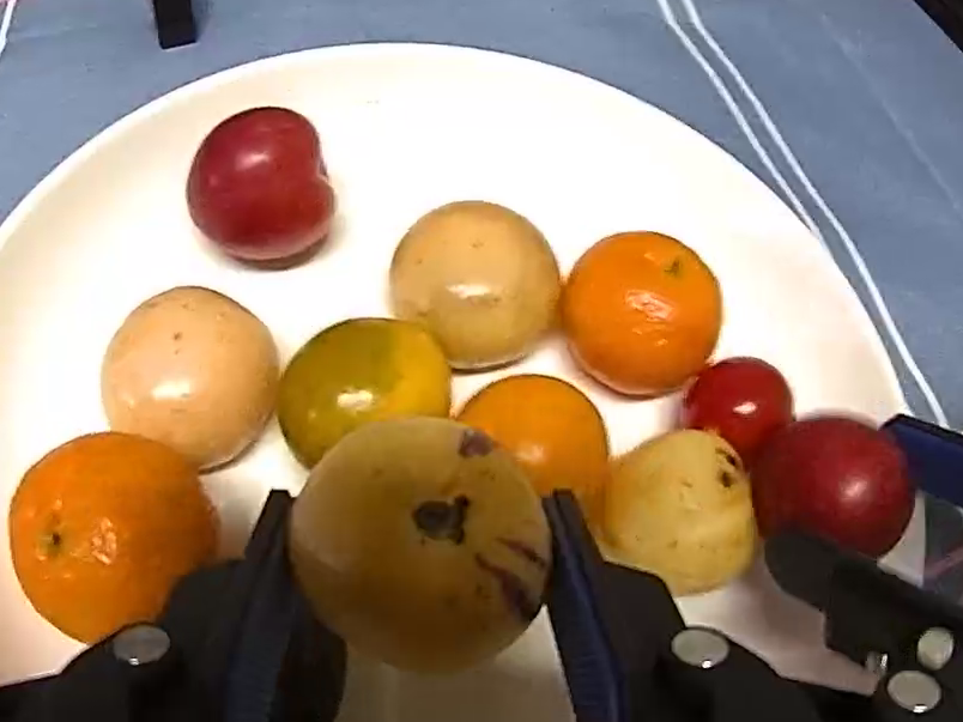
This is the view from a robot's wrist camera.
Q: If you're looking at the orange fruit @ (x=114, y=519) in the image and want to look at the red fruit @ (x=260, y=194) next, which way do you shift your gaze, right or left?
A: right
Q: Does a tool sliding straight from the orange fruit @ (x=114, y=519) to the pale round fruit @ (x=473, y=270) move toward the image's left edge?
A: no
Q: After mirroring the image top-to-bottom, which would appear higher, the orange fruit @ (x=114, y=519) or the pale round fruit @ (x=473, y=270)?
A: the orange fruit
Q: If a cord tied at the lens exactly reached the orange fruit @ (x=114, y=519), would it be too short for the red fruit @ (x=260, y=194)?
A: yes
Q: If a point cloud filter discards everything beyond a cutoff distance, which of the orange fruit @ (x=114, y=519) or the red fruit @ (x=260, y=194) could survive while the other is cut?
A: the orange fruit
